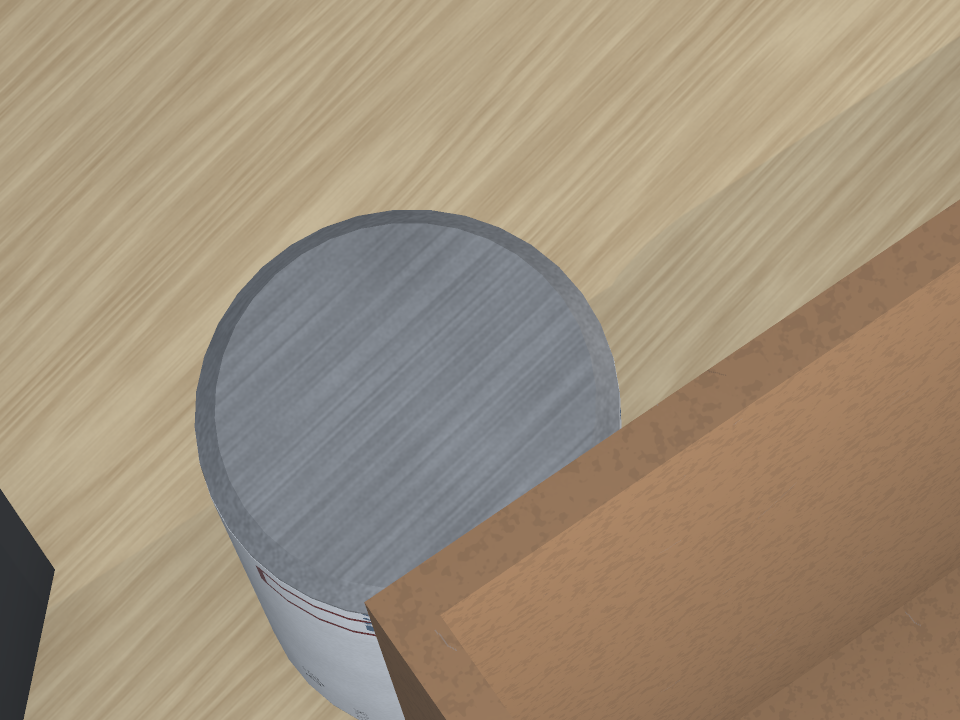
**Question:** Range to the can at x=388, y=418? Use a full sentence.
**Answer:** Along the camera's viewing axis, the can at x=388, y=418 is 59.7 cm out.

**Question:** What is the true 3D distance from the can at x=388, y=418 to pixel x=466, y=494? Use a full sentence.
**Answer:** A straight line from the can at x=388, y=418 to pixel x=466, y=494 would be 1.9 cm long.

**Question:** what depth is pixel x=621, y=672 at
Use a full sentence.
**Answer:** Pixel x=621, y=672 sits 57.8 cm from the camera.

